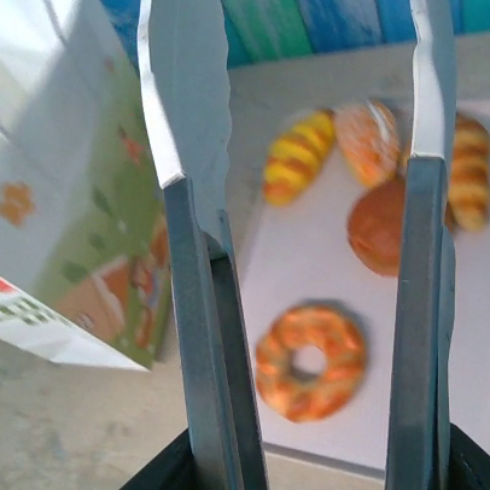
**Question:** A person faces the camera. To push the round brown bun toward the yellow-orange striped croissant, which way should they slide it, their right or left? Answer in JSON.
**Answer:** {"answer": "right"}

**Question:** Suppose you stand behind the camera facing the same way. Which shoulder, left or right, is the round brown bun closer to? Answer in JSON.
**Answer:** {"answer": "right"}

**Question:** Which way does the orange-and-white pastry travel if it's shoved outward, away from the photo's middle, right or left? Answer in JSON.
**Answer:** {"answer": "right"}

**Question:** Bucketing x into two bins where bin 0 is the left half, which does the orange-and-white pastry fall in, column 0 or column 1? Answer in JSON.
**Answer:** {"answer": "column 1"}

